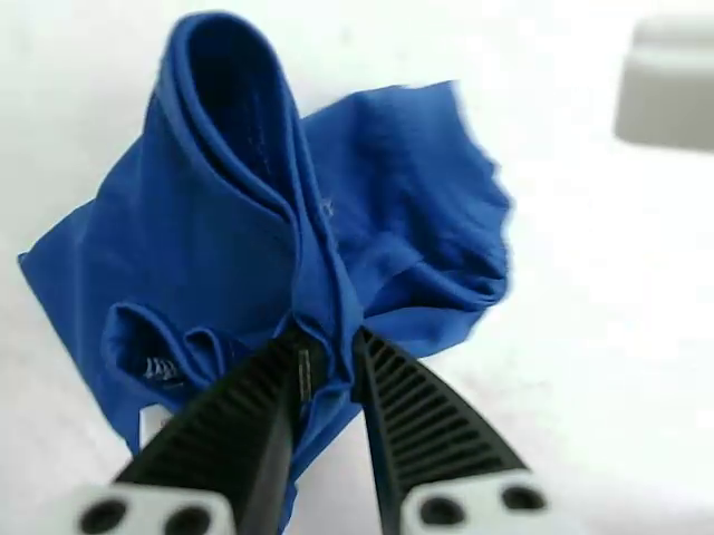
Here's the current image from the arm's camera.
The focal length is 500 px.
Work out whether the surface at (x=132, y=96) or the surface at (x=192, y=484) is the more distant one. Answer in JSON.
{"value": "surface at (x=132, y=96)"}
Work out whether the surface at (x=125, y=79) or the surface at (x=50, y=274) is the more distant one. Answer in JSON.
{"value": "surface at (x=125, y=79)"}
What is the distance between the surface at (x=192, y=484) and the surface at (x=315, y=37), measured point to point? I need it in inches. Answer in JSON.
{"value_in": 7.2}
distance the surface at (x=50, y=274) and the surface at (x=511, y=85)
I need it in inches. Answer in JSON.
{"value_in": 7.6}
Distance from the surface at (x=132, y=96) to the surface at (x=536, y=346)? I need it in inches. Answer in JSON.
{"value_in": 8.1}
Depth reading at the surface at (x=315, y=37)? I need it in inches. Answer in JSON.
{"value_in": 8.3}
